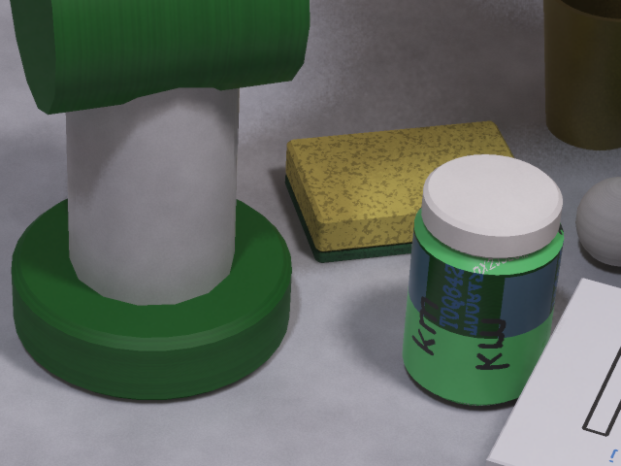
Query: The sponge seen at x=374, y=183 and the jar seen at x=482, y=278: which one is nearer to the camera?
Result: The jar.
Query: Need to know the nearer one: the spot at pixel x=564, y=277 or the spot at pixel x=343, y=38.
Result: The spot at pixel x=564, y=277.
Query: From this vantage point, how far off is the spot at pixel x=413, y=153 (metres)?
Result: 1.053 meters.
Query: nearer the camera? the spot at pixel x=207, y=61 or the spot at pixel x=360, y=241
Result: The spot at pixel x=207, y=61.
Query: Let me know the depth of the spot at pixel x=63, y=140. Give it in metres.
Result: 1.095 meters.
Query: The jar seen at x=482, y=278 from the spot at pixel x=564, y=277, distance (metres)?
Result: 0.137 meters.
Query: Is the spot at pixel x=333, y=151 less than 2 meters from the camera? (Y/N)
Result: Y.
